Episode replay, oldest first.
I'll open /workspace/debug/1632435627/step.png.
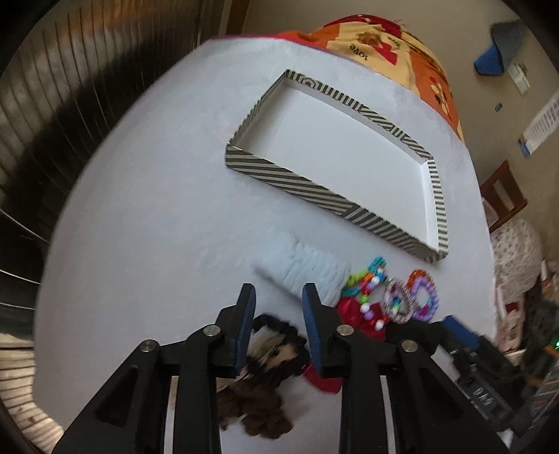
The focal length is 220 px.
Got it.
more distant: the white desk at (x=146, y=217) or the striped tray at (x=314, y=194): the striped tray
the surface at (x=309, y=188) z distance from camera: 219 mm
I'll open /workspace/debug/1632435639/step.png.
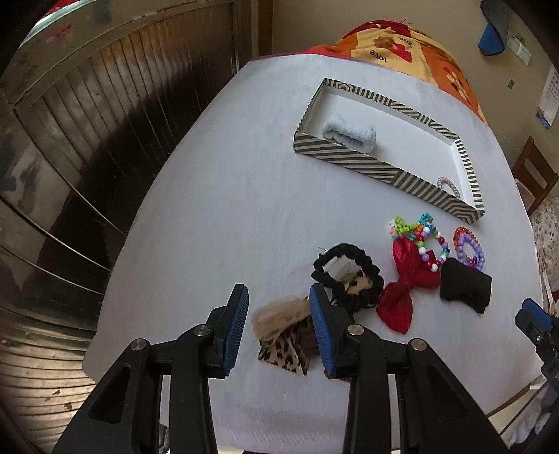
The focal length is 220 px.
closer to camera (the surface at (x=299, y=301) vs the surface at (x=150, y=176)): the surface at (x=299, y=301)
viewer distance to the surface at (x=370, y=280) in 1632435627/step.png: 218 mm
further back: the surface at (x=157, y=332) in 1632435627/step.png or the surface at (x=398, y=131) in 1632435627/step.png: the surface at (x=398, y=131) in 1632435627/step.png
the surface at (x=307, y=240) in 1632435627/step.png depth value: 227 mm
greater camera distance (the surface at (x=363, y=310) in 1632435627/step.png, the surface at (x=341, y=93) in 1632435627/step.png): the surface at (x=341, y=93) in 1632435627/step.png
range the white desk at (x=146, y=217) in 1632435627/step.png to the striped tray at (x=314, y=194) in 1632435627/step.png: 176 mm
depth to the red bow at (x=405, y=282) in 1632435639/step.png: 193 mm
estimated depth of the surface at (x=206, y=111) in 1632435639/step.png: 326 mm
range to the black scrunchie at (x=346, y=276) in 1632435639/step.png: 191 mm
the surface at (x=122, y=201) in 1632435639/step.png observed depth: 313 mm
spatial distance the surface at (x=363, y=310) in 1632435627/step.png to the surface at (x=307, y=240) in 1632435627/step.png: 94 mm
